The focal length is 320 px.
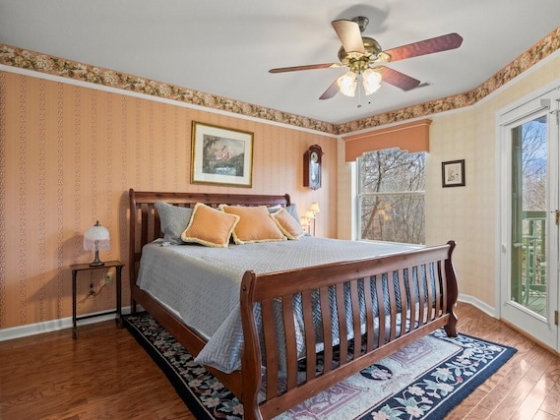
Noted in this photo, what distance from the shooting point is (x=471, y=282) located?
3.65 m

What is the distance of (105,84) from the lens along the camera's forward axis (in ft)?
10.3

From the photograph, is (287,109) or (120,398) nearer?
(120,398)

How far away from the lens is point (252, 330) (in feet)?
4.68

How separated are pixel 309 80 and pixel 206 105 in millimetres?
1285

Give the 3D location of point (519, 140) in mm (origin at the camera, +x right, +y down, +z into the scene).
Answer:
(2231, -652, 2942)

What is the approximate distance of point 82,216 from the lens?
3.03 m

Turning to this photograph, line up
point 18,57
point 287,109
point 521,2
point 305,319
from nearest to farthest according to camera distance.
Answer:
point 305,319
point 521,2
point 18,57
point 287,109

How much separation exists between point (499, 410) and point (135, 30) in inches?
134

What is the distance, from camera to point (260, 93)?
146 inches

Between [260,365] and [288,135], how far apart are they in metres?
3.63

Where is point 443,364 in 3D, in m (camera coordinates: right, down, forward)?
(1.15, 1.08, 2.22)

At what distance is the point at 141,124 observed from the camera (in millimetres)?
3350

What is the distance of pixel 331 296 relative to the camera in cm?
178

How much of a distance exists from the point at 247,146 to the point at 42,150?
2.13 metres

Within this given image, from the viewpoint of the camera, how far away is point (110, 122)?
318 centimetres

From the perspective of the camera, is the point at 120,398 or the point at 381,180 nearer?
the point at 120,398

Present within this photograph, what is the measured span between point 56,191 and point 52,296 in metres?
0.94

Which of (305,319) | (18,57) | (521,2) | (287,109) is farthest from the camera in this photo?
(287,109)

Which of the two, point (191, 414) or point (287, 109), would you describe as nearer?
point (191, 414)

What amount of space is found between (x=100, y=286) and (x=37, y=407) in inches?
56.4

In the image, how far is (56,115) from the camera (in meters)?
2.91

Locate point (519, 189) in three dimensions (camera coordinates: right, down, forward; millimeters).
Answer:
(2246, -194, 2962)
